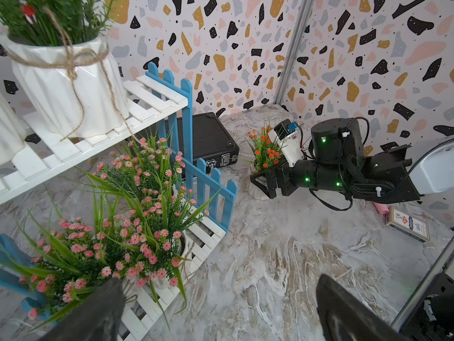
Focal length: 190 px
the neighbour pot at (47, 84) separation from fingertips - 0.211 meters
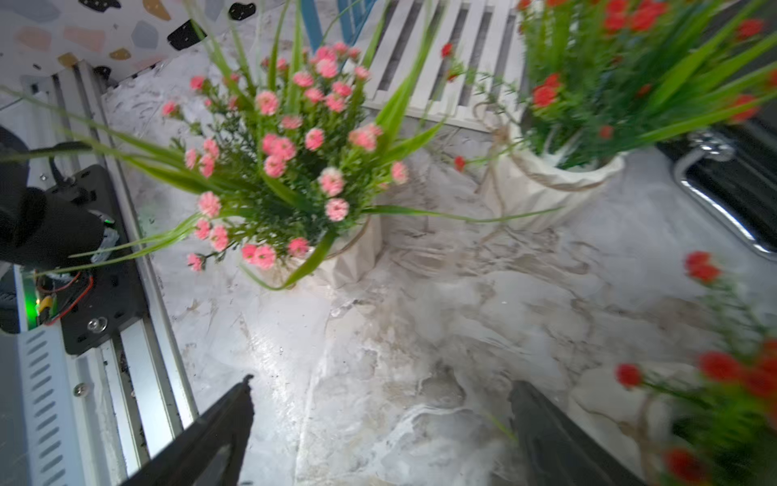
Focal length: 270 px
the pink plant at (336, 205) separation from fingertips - 0.082 meters
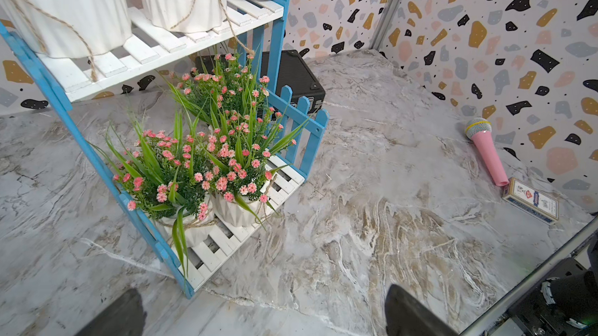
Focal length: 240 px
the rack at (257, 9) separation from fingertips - 0.321 meters
